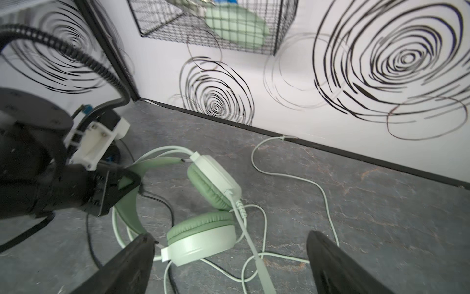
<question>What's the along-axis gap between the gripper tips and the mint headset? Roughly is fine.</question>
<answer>About 3 in.</answer>
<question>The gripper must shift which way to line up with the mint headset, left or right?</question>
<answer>Left.</answer>
